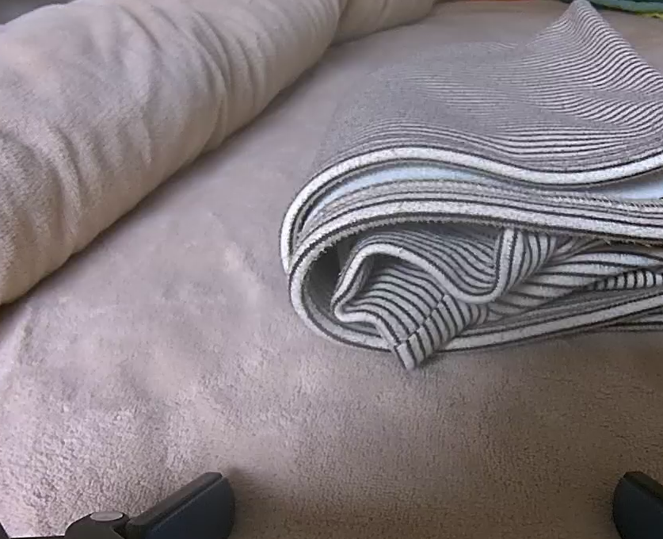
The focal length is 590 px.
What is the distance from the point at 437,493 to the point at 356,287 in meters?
0.06

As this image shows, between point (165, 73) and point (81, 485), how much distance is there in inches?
9.49

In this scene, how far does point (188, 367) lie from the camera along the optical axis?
0.19 metres

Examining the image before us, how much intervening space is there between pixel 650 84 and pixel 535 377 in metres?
0.13

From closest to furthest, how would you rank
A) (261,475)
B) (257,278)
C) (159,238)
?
1. (261,475)
2. (257,278)
3. (159,238)

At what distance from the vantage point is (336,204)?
0.549 ft

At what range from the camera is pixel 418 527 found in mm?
128

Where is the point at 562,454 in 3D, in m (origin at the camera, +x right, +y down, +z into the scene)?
(0.060, 0.048, 0.140)

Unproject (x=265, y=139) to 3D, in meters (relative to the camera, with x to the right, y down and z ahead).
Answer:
(-0.045, -0.088, 0.393)

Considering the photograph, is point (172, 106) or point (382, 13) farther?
point (382, 13)

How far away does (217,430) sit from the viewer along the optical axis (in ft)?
0.54

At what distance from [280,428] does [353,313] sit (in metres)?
0.04

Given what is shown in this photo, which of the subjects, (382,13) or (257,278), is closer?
(257,278)

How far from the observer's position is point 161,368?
0.628 ft

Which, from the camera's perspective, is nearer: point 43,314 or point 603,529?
point 603,529

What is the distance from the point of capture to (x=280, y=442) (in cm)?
15.7

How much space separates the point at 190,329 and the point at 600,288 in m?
0.14

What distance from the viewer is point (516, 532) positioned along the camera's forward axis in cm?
12.3

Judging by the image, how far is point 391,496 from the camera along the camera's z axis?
5.39 inches

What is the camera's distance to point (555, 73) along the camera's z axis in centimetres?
24.0

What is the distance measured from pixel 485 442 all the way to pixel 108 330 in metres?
0.14

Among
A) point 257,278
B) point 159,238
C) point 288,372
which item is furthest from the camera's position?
point 159,238

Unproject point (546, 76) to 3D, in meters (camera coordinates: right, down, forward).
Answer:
(0.091, -0.087, 0.239)
